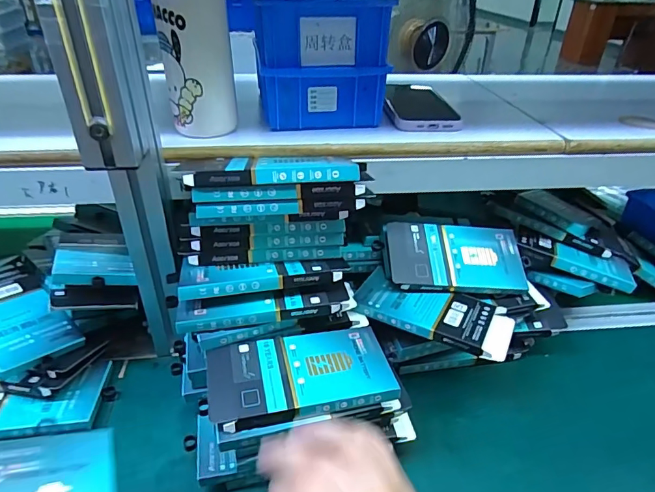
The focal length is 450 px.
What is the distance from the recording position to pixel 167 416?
0.46m

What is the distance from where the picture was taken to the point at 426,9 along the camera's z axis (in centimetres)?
116.1

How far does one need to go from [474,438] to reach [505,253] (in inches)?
7.75

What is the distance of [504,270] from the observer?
19.31 inches

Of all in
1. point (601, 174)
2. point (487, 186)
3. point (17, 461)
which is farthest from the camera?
point (487, 186)

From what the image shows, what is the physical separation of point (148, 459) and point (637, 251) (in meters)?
0.67

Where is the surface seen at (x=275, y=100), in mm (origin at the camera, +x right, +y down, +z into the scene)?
(-52, -145, 449)

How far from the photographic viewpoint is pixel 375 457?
29.0 cm

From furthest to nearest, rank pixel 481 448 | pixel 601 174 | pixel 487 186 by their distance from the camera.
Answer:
1. pixel 487 186
2. pixel 601 174
3. pixel 481 448

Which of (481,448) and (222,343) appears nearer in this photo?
(222,343)

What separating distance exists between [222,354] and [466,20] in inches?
50.06

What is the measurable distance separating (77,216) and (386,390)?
48.9 centimetres

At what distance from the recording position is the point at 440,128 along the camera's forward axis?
0.48 metres

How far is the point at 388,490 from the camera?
0.27 metres

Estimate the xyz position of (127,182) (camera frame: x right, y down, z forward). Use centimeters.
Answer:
(-17.7, -5.6, 39.8)

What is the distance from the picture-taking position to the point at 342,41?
432 mm

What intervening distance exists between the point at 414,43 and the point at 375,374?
102.6 cm

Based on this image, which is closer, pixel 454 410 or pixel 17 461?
pixel 17 461

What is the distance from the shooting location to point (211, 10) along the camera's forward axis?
40.2 centimetres

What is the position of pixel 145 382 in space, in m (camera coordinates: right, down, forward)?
(-0.196, 0.147, 0.489)

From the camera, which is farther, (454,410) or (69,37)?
(454,410)

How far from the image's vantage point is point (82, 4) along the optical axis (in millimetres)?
287

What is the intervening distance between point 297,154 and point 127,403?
0.31 meters
